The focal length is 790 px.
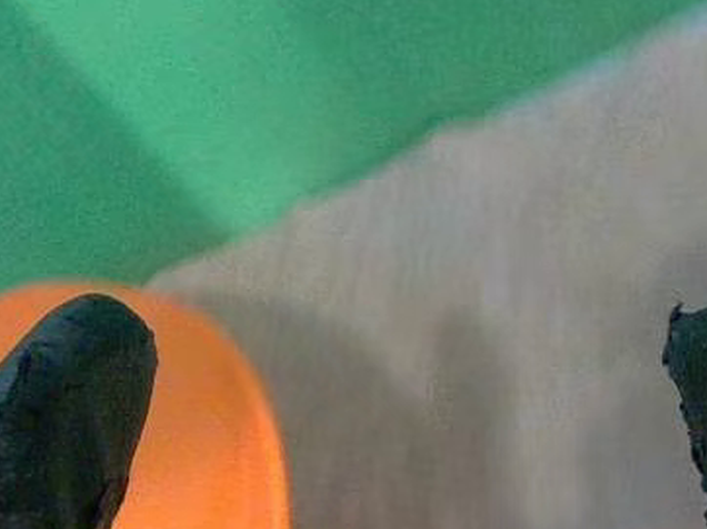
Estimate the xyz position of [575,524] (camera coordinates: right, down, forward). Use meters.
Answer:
(0.056, 0.066, 0.199)

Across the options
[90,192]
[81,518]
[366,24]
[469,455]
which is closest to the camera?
[81,518]

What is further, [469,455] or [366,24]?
[366,24]

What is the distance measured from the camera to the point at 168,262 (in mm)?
363

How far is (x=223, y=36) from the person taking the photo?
0.943ft

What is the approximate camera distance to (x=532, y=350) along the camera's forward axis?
0.794ft

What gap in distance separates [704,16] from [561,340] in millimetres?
136

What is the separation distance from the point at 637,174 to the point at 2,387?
0.236 metres

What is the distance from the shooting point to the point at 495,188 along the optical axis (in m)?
0.300

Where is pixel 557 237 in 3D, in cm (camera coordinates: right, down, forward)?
(6.9, -0.9, 26.7)

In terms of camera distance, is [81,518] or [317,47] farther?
[317,47]

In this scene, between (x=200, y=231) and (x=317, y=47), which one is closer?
(x=317, y=47)

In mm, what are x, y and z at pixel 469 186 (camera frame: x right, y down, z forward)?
(45, -30, 308)

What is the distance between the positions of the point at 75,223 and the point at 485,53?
19.0 cm

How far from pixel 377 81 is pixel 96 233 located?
14.5cm

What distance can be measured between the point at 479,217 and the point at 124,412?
220 mm

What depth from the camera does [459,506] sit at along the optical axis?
0.719 ft

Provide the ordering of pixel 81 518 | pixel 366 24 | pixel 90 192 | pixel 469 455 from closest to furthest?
pixel 81 518, pixel 469 455, pixel 366 24, pixel 90 192

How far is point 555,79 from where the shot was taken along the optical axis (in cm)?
29.7

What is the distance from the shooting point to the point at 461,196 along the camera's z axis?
0.305 m

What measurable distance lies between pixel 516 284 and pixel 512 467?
0.067 metres

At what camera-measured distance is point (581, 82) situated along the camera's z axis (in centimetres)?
30.0

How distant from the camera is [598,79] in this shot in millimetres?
297
